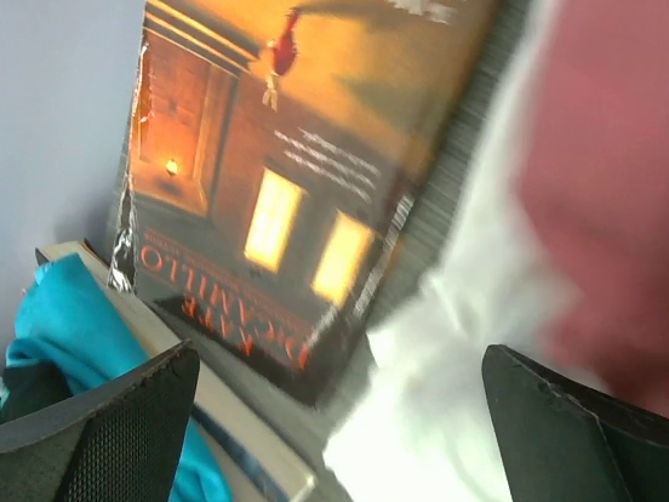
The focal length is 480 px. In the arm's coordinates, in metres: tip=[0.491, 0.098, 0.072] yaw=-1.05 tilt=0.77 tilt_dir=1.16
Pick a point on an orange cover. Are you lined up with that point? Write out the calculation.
Orange cover: at (295, 170)
Where the gripper would land if lowered vertically: (415, 303)
Offset right in the image ≈ -0.049 m
Offset up in the image ≈ 0.053 m
Image right, in the arm's axes = (cos(yaw), sin(yaw)) = (cos(-1.05), sin(-1.05)) = (0.498, -0.867)
Image up, in the arm's axes = (-sin(yaw), cos(yaw)) = (0.867, 0.498)
Move = offset right × image right + offset up × image up = -0.049 × (0.498, -0.867) + 0.053 × (0.867, 0.498) = (0.022, 0.069) m
Target = tip + move = (0.491, 0.098) + (0.022, 0.069) = (0.513, 0.167) m
Length of the move = √(0.022² + 0.069²) = 0.072 m
Lined up (within 0.02 m)? 0.072 ≥ 0.02, so no
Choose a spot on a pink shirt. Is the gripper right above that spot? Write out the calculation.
Pink shirt: at (646, 194)
Where the gripper would land if lowered vertically: (415, 303)
Offset right in the image ≈ 0.075 m
Offset up in the image ≈ 0.049 m
Image right, in the arm's axes = (cos(yaw), sin(yaw)) = (cos(-1.05), sin(-1.05)) = (0.498, -0.867)
Image up, in the arm's axes = (-sin(yaw), cos(yaw)) = (0.867, 0.498)
Move = offset right × image right + offset up × image up = 0.075 × (0.498, -0.867) + 0.049 × (0.867, 0.498) = (0.080, -0.041) m
Target = tip + move = (0.491, 0.098) + (0.080, -0.041) = (0.571, 0.057) m
Length of the move = √(0.080² + (-0.041)²) = 0.090 m
Lined up (within 0.02 m)? 0.090 ≥ 0.02, so no
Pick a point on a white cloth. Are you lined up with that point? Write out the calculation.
White cloth: at (452, 412)
Where the gripper would land if lowered vertically: (415, 303)
Offset right in the image ≈ 0.031 m
Offset up in the image ≈ -0.021 m
Image right, in the arm's axes = (cos(yaw), sin(yaw)) = (cos(-1.05), sin(-1.05)) = (0.498, -0.867)
Image up, in the arm's axes = (-sin(yaw), cos(yaw)) = (0.867, 0.498)
Move = offset right × image right + offset up × image up = 0.031 × (0.498, -0.867) + (-0.021) × (0.867, 0.498) = (-0.003, -0.037) m
Target = tip + move = (0.491, 0.098) + (-0.003, -0.037) = (0.488, 0.061) m
Length of the move = √((-0.003)² + (-0.037)²) = 0.037 m
Lined up (within 0.02 m)? 0.037 ≥ 0.02, so no
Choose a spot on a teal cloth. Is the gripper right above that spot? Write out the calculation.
Teal cloth: at (64, 352)
Where the gripper would land if lowered vertically: (415, 303)
Offset right in the image ≈ -0.174 m
Offset up in the image ≈ -0.040 m
Image right, in the arm's axes = (cos(yaw), sin(yaw)) = (cos(-1.05), sin(-1.05)) = (0.498, -0.867)
Image up, in the arm's axes = (-sin(yaw), cos(yaw)) = (0.867, 0.498)
Move = offset right × image right + offset up × image up = -0.174 × (0.498, -0.867) + (-0.040) × (0.867, 0.498) = (-0.121, 0.131) m
Target = tip + move = (0.491, 0.098) + (-0.121, 0.131) = (0.370, 0.229) m
Length of the move = √((-0.121)² + 0.131²) = 0.178 m
Lined up (within 0.02 m)? 0.178 ≥ 0.02, so no
